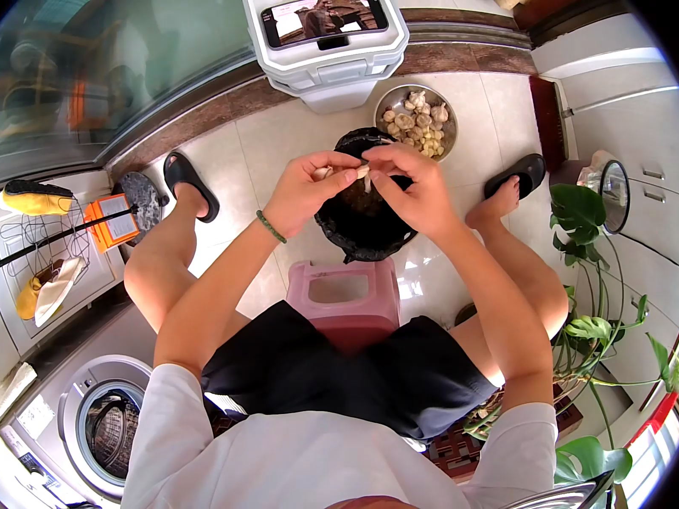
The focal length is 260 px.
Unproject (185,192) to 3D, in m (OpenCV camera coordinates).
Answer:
(-0.438, -0.183, 0.640)

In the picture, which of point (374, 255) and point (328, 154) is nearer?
point (328, 154)

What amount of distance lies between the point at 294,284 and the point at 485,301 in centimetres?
53.9

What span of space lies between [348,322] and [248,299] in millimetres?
446

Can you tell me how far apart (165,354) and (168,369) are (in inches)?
1.13

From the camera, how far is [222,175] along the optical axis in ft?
2.427

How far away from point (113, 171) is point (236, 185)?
1.967ft

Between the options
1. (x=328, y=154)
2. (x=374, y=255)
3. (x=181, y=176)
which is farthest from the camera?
(x=181, y=176)

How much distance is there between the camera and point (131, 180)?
0.688m

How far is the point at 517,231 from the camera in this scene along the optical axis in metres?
0.761

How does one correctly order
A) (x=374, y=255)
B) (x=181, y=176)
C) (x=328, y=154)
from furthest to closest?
(x=181, y=176), (x=374, y=255), (x=328, y=154)

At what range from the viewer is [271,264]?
832 mm

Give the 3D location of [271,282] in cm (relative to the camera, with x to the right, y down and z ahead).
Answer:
(-22.3, 9.3, 83.2)

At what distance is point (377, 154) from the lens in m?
0.280

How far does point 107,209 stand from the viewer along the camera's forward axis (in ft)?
2.022

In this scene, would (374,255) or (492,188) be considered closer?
(374,255)

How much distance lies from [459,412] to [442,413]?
3.4 centimetres

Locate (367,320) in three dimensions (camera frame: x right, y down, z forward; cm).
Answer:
(6.2, 14.2, 55.1)

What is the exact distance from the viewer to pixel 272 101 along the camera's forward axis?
0.648 metres

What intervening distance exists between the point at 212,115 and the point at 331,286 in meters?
0.663

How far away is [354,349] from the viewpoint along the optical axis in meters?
0.473

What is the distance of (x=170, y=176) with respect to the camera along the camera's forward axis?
0.688 m
